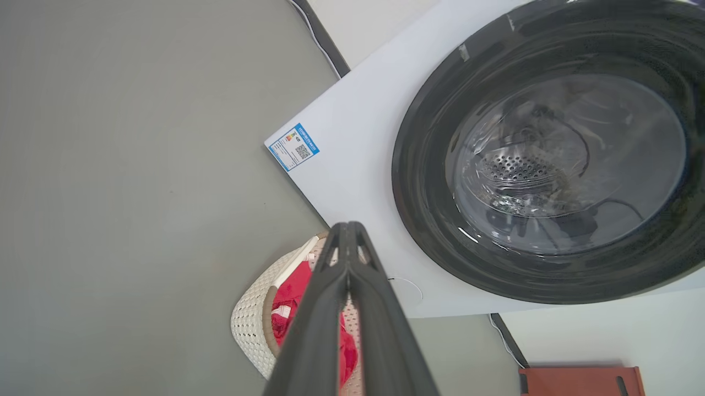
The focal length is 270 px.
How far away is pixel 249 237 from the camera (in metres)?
0.503

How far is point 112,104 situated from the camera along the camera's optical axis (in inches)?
15.33

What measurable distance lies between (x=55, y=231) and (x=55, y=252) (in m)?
0.025

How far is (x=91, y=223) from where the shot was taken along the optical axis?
1.110 feet

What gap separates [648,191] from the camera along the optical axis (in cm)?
34.7

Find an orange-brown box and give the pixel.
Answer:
(578, 380)

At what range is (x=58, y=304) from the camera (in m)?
0.294

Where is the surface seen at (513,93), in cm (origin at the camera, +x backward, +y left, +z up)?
(-35.2, -21.2, 15.8)

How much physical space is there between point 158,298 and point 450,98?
48.9 centimetres

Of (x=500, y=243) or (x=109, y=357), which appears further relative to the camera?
(x=500, y=243)

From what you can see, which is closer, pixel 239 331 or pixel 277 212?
pixel 239 331

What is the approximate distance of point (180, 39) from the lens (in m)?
0.513

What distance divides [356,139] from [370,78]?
103 millimetres

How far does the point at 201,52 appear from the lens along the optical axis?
0.545 m

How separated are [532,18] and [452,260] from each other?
38.7cm

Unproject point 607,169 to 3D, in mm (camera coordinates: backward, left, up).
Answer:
(-372, -361, 62)

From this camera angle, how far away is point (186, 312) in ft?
1.289
